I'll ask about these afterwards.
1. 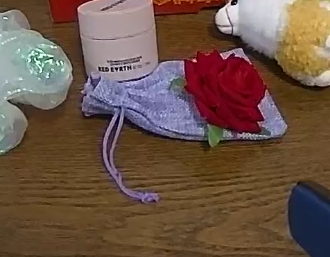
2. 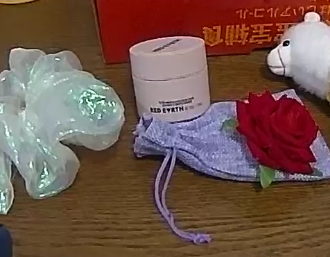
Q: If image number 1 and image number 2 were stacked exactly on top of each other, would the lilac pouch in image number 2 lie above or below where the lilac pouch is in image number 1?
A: Below.
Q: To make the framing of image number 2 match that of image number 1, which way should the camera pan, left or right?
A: Right.
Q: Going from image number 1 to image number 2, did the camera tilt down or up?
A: Up.
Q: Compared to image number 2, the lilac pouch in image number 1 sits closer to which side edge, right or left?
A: Left.
